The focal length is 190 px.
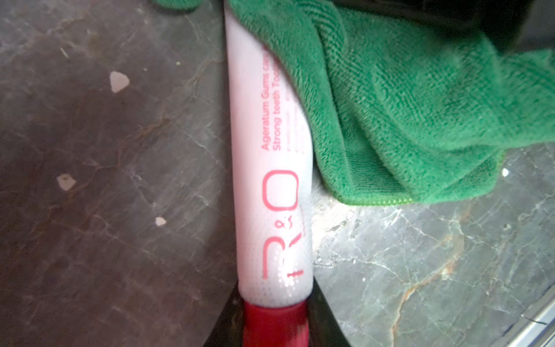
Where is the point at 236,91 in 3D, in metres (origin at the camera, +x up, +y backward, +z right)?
(0.030, -0.078, -0.016)

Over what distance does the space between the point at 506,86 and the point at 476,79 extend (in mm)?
11

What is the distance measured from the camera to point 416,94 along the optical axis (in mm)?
79

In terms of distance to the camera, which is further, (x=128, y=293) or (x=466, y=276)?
(x=466, y=276)

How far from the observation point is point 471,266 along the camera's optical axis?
0.115 meters

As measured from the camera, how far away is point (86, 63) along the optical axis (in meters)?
0.088

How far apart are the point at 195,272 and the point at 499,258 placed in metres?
0.176

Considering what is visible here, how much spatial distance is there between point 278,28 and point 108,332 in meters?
0.148

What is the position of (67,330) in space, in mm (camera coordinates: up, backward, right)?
(-68, -89, -96)

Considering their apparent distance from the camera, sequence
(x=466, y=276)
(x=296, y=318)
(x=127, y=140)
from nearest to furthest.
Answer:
(x=296, y=318)
(x=127, y=140)
(x=466, y=276)

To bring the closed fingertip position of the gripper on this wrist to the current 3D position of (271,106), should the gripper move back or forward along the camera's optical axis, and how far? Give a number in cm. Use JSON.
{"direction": "back", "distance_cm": 2.0}

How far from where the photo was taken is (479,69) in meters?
0.074

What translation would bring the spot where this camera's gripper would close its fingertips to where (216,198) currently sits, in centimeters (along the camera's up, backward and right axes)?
(3.8, -0.1, -2.9)

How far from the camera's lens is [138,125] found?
0.091 meters

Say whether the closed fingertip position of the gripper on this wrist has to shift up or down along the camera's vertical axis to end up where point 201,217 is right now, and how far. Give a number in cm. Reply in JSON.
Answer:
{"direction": "up", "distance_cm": 3.0}

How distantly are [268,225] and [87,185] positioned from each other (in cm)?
8.6

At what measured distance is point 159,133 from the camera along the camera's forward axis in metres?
0.092

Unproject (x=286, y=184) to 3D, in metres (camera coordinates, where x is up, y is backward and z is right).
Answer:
(-0.004, -0.074, 0.004)

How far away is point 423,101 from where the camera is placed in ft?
0.260

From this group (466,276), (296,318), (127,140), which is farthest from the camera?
(466,276)

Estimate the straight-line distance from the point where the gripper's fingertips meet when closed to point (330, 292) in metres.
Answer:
0.032

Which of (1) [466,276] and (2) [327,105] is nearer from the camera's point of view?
(2) [327,105]

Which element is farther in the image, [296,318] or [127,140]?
[127,140]

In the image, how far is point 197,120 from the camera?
9.4 centimetres

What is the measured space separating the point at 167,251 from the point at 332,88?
10.4 centimetres

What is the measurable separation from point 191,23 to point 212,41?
12 mm

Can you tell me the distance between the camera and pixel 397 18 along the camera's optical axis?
3.21 inches
